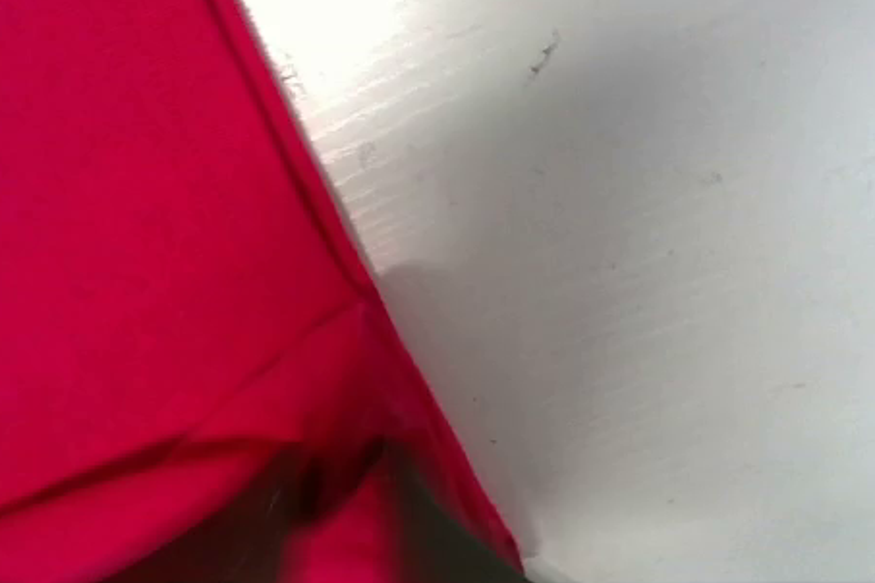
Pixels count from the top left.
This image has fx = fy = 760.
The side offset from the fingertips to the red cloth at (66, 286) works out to 6 cm left.
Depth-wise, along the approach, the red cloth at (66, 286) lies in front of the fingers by 4 cm.
